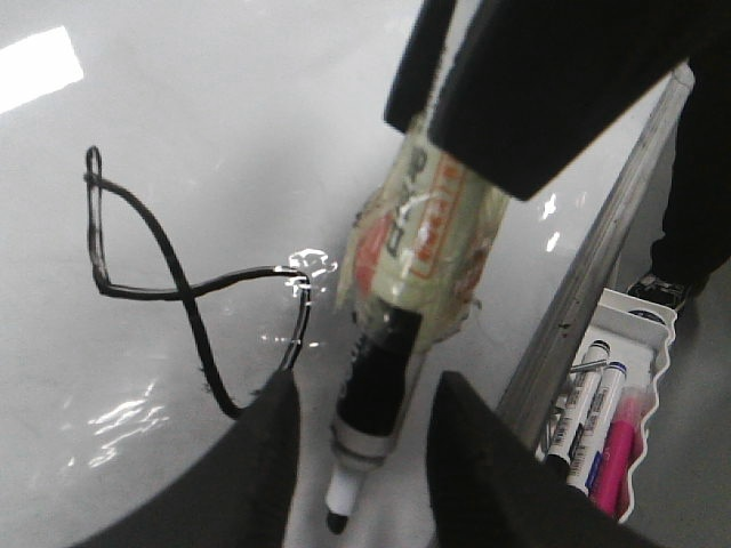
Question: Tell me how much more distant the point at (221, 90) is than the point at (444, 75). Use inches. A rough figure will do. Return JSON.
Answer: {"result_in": 4}

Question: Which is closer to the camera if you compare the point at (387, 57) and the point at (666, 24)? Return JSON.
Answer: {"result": "point at (666, 24)"}

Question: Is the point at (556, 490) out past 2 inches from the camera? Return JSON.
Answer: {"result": true}

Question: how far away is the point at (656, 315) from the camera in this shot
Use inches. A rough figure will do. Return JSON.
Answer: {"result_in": 22}

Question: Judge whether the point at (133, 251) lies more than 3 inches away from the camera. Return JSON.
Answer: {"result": true}

